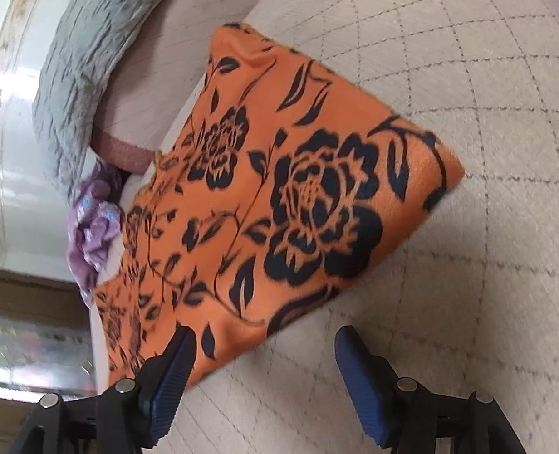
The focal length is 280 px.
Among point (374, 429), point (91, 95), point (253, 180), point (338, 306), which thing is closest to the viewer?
point (374, 429)

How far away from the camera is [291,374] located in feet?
0.462

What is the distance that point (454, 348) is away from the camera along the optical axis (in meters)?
0.086

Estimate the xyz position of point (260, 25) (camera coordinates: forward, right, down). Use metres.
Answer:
(0.306, -0.020, -0.273)

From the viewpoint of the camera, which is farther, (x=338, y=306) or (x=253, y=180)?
(x=253, y=180)

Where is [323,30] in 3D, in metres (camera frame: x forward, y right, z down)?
(0.204, 0.042, -0.178)

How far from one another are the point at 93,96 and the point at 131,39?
0.134m

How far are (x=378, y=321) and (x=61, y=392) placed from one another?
1.231 metres

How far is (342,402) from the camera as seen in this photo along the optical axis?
0.371 feet

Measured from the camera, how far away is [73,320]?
0.954m

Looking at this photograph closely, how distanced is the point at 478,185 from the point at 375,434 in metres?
0.100

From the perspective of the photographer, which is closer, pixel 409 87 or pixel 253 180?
pixel 409 87

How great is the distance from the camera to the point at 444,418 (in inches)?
2.29

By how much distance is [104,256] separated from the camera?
58.4cm

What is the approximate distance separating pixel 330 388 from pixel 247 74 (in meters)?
0.222

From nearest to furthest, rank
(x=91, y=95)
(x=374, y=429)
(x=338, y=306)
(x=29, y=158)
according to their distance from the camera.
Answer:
(x=374, y=429) < (x=338, y=306) < (x=91, y=95) < (x=29, y=158)

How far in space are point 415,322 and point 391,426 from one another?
0.052 meters

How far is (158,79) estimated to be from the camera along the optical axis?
44.6cm

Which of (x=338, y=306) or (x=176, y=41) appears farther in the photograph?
(x=176, y=41)

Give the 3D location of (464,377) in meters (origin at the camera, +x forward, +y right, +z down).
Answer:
(0.079, 0.073, 0.054)

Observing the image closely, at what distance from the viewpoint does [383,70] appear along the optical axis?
14.8cm

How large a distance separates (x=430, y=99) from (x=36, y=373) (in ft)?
4.387

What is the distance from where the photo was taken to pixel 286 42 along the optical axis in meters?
0.244
